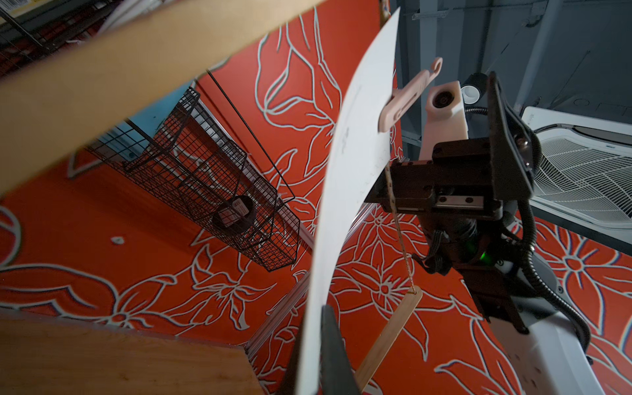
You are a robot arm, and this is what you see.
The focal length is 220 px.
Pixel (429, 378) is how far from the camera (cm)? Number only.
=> 59.6
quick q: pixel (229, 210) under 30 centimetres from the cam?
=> no
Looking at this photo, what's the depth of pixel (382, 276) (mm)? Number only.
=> 778
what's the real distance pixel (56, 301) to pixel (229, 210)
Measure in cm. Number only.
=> 31.1
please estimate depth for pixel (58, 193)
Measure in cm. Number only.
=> 33.0
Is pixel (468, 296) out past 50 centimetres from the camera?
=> yes
